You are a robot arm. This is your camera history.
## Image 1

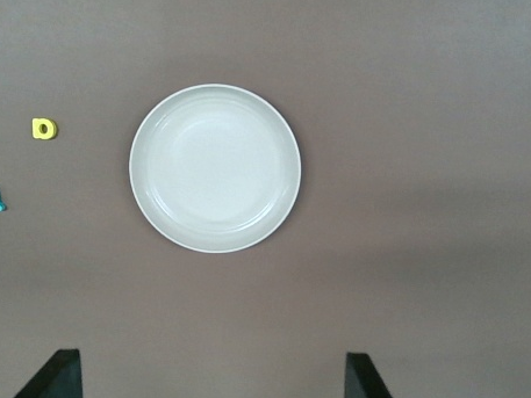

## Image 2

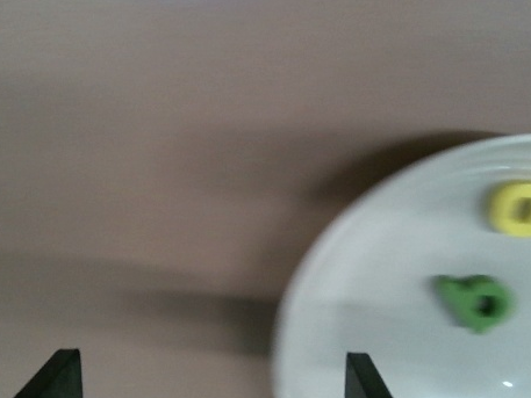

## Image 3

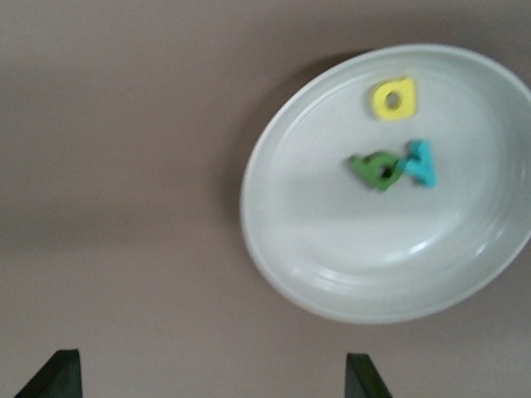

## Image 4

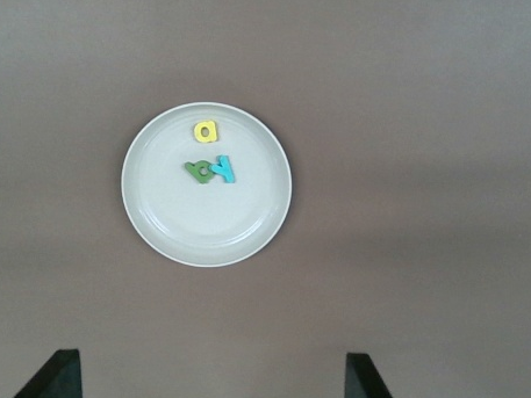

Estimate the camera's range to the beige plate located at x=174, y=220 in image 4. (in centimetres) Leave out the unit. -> 55.1
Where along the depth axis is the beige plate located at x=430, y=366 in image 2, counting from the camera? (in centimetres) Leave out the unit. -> 22.5
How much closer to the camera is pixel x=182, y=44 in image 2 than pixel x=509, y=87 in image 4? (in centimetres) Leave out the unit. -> 35.1
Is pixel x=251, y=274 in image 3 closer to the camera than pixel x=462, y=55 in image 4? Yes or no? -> yes
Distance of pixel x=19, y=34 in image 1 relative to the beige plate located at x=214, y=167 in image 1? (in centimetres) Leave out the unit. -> 27.0
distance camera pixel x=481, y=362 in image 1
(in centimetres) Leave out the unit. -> 61.5
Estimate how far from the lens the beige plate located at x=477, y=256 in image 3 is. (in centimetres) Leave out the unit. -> 33.1
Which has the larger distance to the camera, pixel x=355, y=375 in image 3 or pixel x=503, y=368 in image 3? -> pixel x=503, y=368 in image 3
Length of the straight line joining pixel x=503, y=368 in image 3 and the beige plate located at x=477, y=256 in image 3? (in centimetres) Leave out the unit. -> 14.4
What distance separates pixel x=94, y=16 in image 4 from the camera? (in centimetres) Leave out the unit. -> 49.0
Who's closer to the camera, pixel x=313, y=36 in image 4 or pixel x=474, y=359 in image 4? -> pixel x=313, y=36 in image 4
